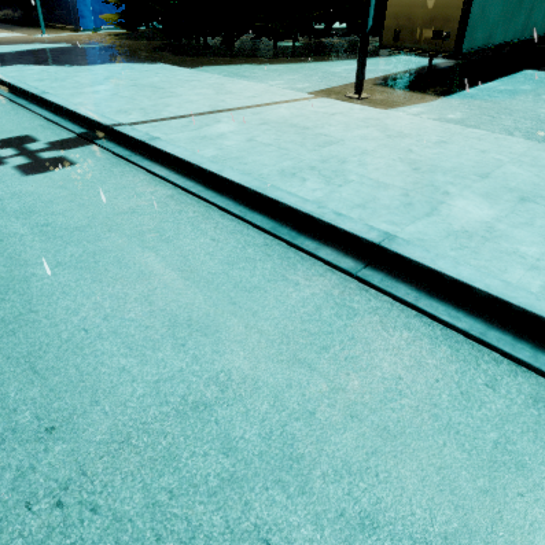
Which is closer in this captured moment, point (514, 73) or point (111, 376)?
point (111, 376)

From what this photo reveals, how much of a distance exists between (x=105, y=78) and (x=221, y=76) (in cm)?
362

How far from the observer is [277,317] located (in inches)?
171

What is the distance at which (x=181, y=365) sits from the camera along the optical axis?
3.80m

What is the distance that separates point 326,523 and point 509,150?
7.25 metres

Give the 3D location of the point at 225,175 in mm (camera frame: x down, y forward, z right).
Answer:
(-1501, 6504, -721)

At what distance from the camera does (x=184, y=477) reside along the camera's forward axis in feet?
9.96

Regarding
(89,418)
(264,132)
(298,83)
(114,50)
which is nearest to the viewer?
(89,418)

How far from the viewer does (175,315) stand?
4315 millimetres

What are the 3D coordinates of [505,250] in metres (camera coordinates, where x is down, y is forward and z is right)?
(-0.28, 5.02, 2.54)

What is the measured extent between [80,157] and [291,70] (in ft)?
32.2

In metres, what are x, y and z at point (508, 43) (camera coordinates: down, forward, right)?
(-6.95, 13.03, 7.08)

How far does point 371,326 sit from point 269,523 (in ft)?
6.64

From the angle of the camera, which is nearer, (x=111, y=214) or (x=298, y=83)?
(x=111, y=214)

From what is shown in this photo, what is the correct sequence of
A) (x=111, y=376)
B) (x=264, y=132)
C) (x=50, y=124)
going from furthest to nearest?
(x=50, y=124)
(x=264, y=132)
(x=111, y=376)

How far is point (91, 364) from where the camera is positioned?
3.76 m

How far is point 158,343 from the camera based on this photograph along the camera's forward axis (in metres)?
3.99

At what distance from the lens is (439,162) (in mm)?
7231

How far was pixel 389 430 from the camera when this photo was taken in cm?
342

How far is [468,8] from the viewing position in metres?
10.5

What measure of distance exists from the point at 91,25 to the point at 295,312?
97.4 feet

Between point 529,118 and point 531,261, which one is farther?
point 529,118

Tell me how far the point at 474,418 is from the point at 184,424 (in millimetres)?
2150
